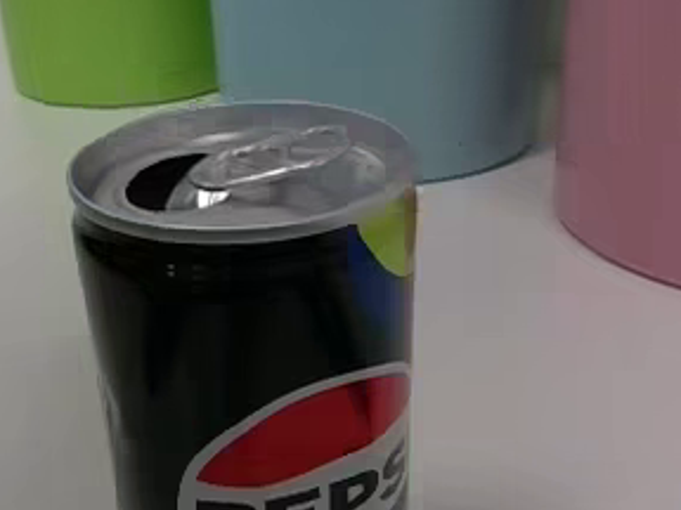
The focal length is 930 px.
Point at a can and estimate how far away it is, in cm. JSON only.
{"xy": [251, 317], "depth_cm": 12.3}
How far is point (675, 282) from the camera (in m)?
0.300
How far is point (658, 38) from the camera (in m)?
0.273
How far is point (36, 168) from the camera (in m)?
0.442
